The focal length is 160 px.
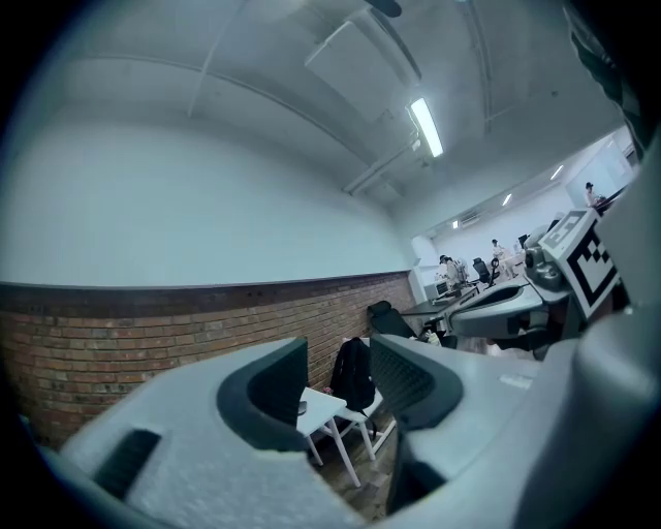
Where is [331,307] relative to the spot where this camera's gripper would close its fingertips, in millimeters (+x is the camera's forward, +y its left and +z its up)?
(1360, 35, -384)

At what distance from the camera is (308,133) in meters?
1.56

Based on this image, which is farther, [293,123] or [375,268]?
[375,268]

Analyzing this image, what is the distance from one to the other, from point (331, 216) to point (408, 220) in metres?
2.30

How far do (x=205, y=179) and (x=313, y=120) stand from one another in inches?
51.97

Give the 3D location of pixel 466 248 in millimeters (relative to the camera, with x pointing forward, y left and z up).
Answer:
(5115, -5270, 543)

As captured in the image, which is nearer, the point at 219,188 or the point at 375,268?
the point at 219,188

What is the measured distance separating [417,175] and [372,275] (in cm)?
259.7

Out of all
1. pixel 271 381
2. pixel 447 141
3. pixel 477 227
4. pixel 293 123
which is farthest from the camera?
pixel 477 227

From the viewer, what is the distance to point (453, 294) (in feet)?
5.89

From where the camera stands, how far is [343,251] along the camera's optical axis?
1704 millimetres

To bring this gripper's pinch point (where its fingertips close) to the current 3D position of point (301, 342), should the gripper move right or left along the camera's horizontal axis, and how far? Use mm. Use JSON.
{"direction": "left", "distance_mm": 28}

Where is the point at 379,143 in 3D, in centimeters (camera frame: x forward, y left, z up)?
(202.7, -70.8, 184.8)

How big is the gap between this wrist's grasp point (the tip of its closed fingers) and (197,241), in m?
1.04

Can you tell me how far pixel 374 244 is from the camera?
2.32 m

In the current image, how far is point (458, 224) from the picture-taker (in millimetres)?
5370

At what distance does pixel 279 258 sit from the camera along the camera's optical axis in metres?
1.12

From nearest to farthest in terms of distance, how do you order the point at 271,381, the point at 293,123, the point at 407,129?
the point at 271,381 → the point at 293,123 → the point at 407,129

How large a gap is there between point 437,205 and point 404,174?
3.108ft

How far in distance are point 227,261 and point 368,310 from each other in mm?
1584

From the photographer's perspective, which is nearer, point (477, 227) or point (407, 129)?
point (407, 129)

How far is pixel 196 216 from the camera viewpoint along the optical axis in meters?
0.77

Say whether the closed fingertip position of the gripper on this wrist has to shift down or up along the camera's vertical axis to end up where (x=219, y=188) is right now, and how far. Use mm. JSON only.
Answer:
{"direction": "up", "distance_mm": 592}

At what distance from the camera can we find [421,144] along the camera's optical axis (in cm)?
177.8

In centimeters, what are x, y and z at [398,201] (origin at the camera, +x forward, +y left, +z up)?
(341.4, -152.3, 142.7)

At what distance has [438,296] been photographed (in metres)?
2.19

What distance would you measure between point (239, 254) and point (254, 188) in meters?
0.62
